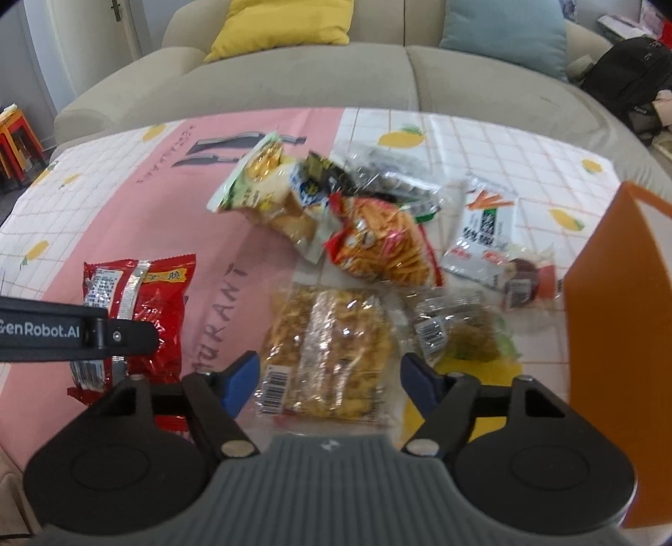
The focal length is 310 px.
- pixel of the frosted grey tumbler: No frosted grey tumbler visible.
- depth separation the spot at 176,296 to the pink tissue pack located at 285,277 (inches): Pink tissue pack not visible.
- the spot at 242,269 observed depth (inches): 10.0
- the spot at 179,203 z-depth (inches): 12.4
- the spot at 538,368 vs the white carrot pack located at 483,235 farther: white carrot pack located at 483,235
- green-white bag in frame: 1.
- the beige sofa located at 336,72 distance from viewpoint (inches): 21.8
